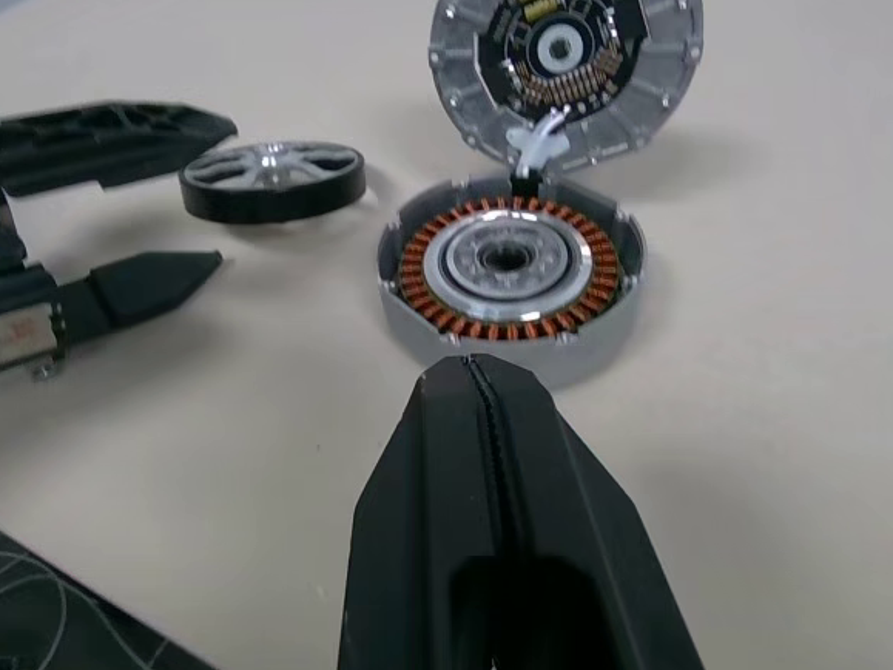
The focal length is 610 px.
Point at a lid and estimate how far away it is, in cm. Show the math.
Pixel: (565, 37)
Edge pixels: (429, 54), (700, 54)
Apparent span = 700 - 429 = 271 px
Actual span ≈ 9.2 cm
Depth = focal length × actual span / apparent span = 610 × 9.2 / 271 = 20.7 cm
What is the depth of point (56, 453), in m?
0.21
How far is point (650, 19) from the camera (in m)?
0.20
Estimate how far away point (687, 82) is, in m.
0.21
